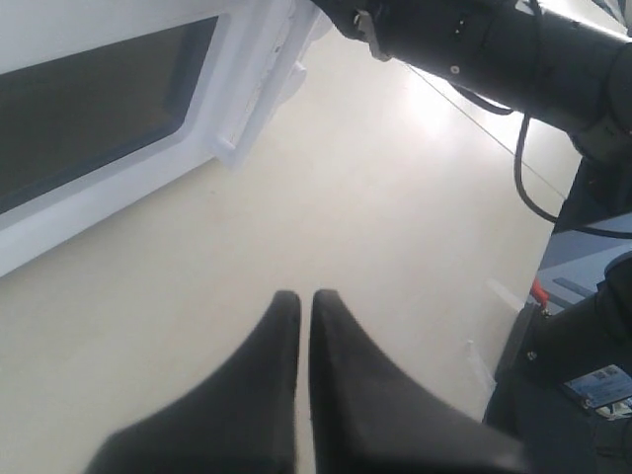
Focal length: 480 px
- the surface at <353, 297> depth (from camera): 49.8 cm.
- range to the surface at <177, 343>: 39.7 cm.
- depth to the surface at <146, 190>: 44.4 cm.
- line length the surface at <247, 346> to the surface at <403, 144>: 64.3 cm.
